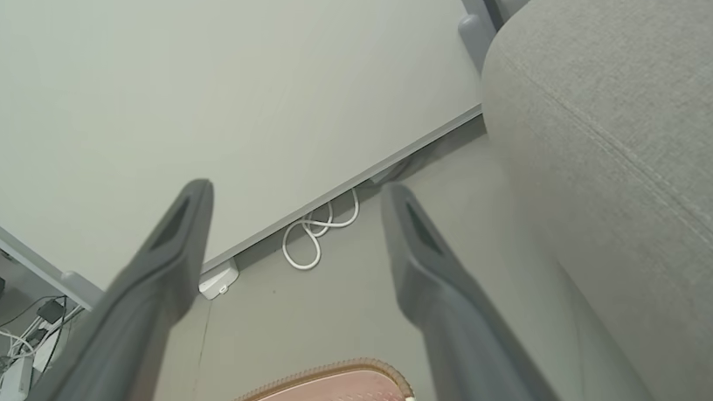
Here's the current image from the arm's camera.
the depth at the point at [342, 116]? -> 77.6 centimetres
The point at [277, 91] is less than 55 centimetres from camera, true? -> no
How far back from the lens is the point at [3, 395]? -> 109.6 centimetres
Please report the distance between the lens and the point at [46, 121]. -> 68.0 centimetres
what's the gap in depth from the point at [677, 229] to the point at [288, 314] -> 58.5 centimetres
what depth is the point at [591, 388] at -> 50.8 centimetres
